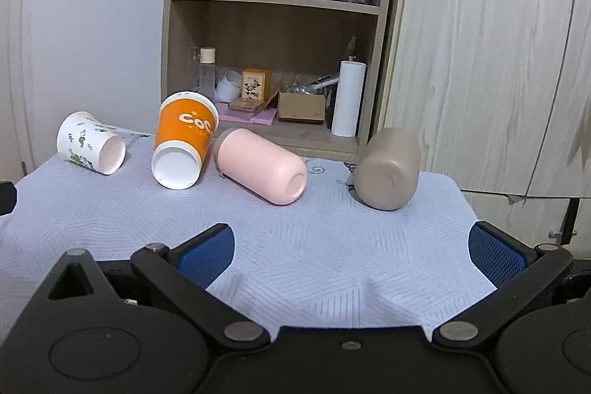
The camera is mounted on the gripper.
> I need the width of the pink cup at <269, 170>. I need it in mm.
About 58mm.
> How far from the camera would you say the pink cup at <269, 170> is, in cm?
About 38.5cm.
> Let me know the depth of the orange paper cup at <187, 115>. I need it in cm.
About 42.7cm.
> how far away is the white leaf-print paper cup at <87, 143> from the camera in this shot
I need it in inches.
About 14.1in.
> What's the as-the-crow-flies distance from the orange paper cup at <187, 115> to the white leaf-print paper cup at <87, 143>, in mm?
About 138mm.
